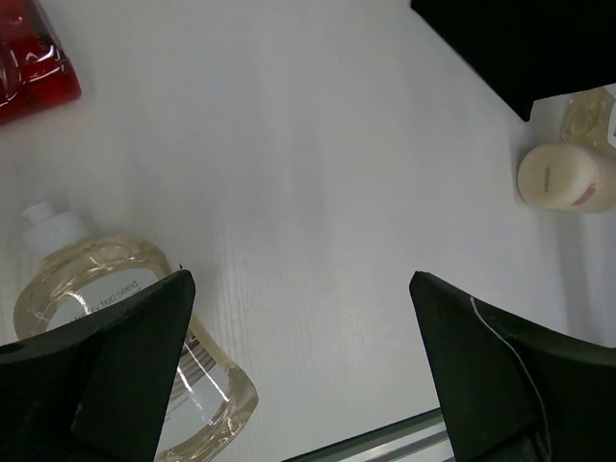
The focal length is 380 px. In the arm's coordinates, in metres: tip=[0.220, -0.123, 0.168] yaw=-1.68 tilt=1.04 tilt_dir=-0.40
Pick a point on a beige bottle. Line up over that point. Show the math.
Beige bottle: at (561, 175)
Where the gripper would land: (216, 277)
Gap right in the picture ≈ 0.361 m
Gap up in the picture ≈ 0.115 m
Picture right, in the arm's axes = (cos(yaw), sin(yaw)) = (cos(-1.68), sin(-1.68)) = (-0.109, -0.994)
Picture up, in the arm's axes = (-sin(yaw), cos(yaw)) = (0.994, -0.109)
Move = gap right · picture right + gap up · picture up = 0.361 · (-0.109, -0.994) + 0.115 · (0.994, -0.109) = (0.075, -0.371) m
Goal = tip + move = (0.220, -0.123) + (0.075, -0.371) = (0.295, -0.494) m
Length of the move = √(0.075² + (-0.371)²) = 0.379 m
Already lined up (within 0.02 m)? 0.379 ≥ 0.02, so no
